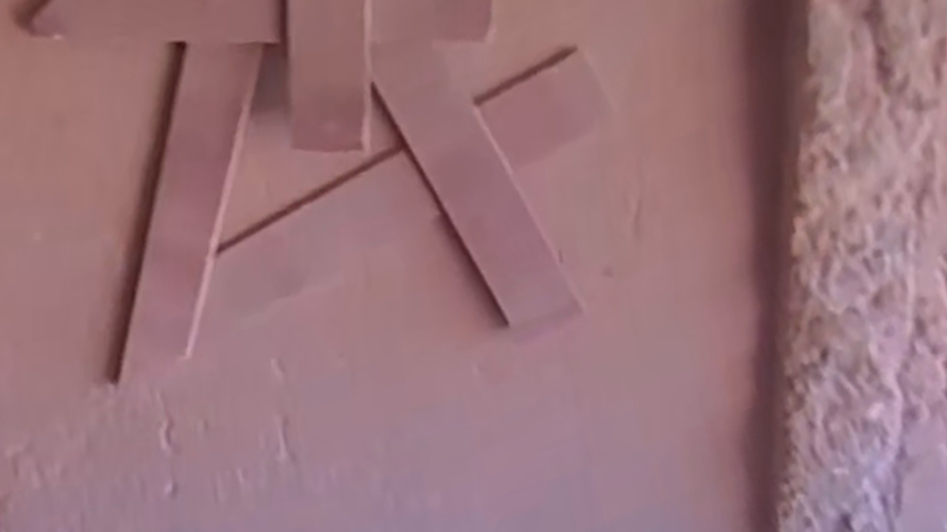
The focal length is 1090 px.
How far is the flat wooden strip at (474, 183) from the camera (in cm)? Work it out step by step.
Edges: (394, 43), (549, 320)
Actual size: about 26.3 cm
Apparent size = sqrt((549 - 394)^2 + (320 - 43)^2) = 317 px
Distance from the camera = focal length * actual size / apparent size = 1090 * 26.3 / 317 = 90.4 cm
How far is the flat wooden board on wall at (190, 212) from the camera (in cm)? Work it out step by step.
Edges: (224, 43), (152, 370)
Actual size: about 28.2 cm
Apparent size = sqrt((224 - 152)^2 + (370 - 43)^2) = 335 px
Distance from the camera = focal length * actual size / apparent size = 1090 * 28.2 / 335 = 91.8 cm
